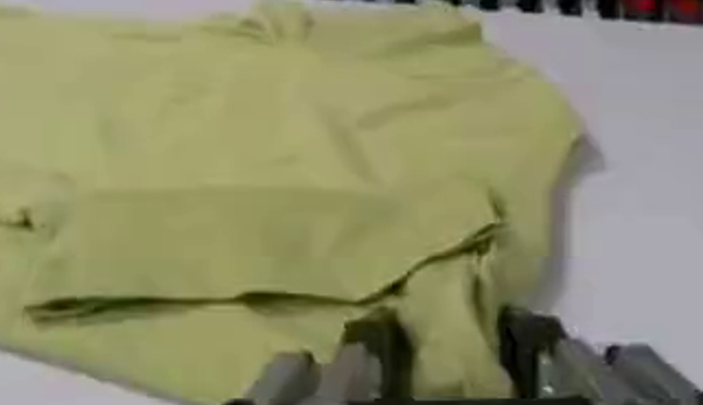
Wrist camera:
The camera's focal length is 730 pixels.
The point at [364, 29] has a depth from the camera of 0.492 metres.
The range from the camera to the point at [49, 75] is 0.440 metres.
Of the point at [248, 364] and the point at [655, 1], the more remote from the camera is the point at [655, 1].
The image puts the point at [421, 316] at a depth of 0.232 metres.
